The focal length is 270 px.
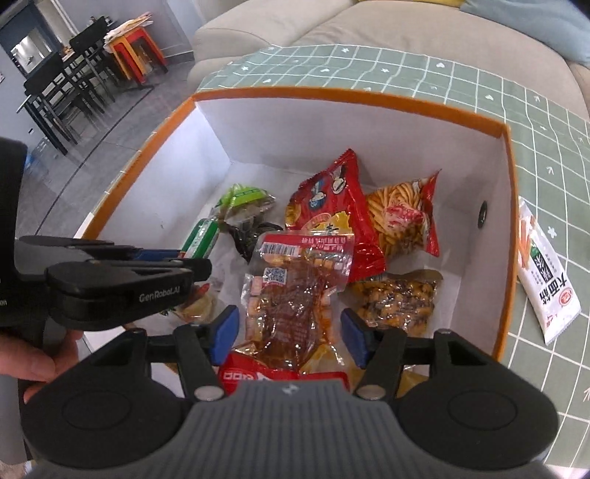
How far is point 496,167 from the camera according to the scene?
0.15 meters

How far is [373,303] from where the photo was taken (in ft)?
0.66

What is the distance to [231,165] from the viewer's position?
0.34 m

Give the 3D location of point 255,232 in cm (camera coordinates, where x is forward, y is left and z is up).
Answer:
(24.8, 3.2, 1.5)

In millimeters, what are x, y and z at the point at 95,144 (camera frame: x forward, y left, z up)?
(1622, 1512, 806)

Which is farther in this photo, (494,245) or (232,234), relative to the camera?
(232,234)

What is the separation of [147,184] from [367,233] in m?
0.21

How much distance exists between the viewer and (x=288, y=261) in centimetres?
15.9

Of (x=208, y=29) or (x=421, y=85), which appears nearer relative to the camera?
(x=421, y=85)

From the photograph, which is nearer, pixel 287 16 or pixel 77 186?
pixel 287 16

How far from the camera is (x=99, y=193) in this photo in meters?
1.25

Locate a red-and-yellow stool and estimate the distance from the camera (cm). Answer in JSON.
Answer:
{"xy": [128, 54], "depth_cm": 148.5}

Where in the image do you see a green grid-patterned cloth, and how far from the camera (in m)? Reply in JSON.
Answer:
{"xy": [479, 74], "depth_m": 0.328}

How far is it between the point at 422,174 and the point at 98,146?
2163mm

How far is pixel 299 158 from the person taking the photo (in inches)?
11.03

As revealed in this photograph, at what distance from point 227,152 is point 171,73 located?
211.0cm

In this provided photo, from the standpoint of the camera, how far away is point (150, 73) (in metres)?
1.87

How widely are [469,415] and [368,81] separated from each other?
0.46 m

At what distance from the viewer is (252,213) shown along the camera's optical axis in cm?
25.6
